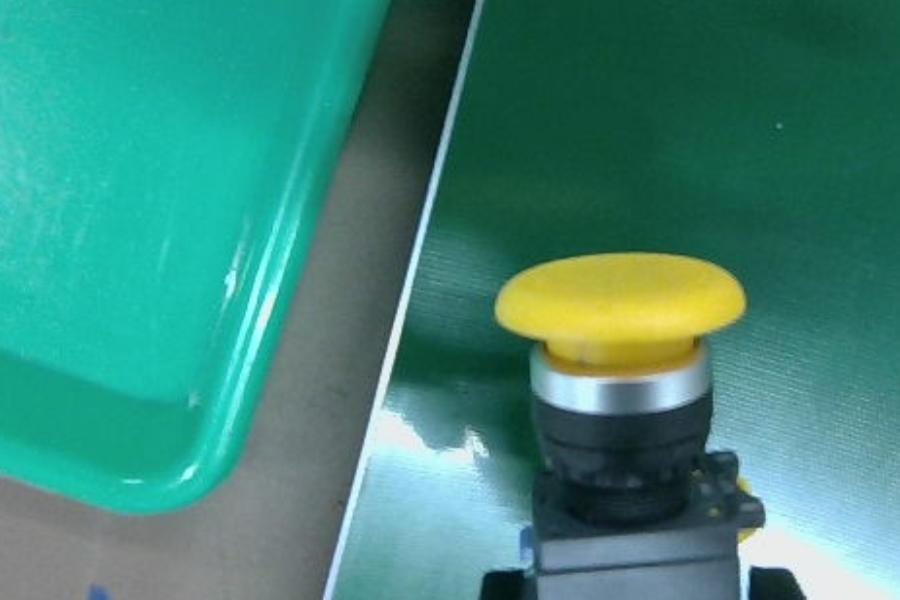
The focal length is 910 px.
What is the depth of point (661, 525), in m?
0.14
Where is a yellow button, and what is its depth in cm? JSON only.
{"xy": [610, 308], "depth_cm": 13.7}
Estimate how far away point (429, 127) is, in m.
0.24
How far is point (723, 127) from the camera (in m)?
0.18
